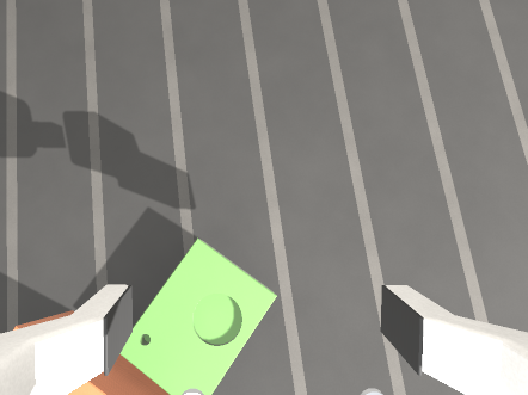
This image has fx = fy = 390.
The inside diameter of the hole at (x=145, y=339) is 6 millimetres.
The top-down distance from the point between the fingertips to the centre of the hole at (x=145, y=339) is 59 millimetres.
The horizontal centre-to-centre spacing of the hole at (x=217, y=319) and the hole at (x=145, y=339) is 38 millimetres.
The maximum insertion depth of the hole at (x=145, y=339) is 9 millimetres.
